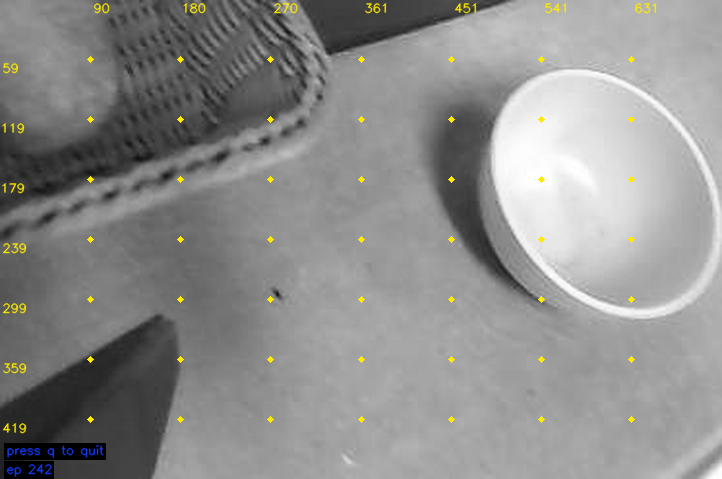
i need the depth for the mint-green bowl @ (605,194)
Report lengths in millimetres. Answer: Around 457 mm.
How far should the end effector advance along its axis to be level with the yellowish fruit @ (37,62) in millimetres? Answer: Around 195 mm.
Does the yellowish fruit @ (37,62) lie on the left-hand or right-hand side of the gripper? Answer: Left.
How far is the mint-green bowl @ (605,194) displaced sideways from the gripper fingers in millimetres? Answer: 72 mm to the right.
